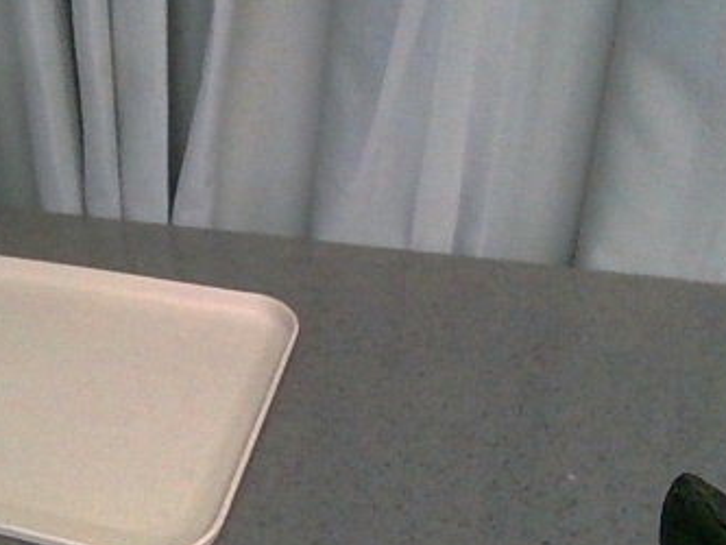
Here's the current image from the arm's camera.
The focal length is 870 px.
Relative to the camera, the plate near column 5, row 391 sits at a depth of 0.480 m.
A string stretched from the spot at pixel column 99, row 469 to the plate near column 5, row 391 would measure 0.093 m.
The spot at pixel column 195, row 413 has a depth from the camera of 0.478 m.
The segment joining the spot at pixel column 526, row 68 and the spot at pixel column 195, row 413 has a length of 0.312 m.
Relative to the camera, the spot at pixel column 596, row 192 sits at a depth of 0.625 m.
